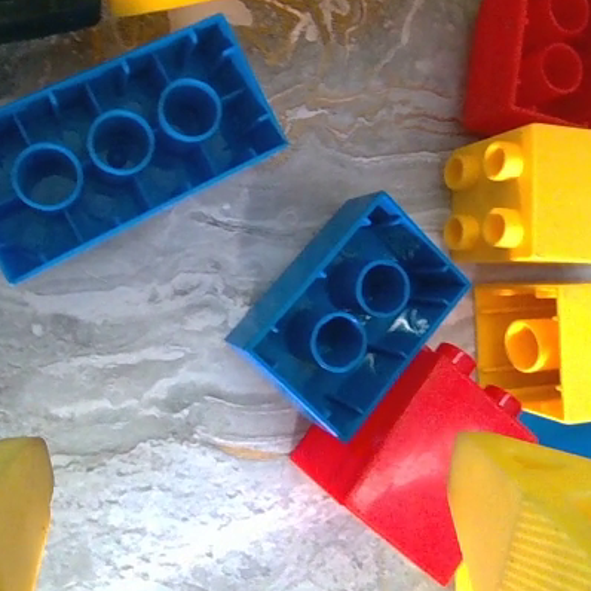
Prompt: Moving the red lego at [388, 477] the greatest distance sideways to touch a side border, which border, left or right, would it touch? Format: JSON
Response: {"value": "left"}

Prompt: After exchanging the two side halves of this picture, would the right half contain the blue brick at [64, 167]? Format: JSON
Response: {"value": "yes"}

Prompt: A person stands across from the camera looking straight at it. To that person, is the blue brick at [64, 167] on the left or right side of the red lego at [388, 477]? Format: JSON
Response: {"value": "right"}

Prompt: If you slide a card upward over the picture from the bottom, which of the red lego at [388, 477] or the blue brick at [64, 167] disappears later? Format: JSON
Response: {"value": "the blue brick"}

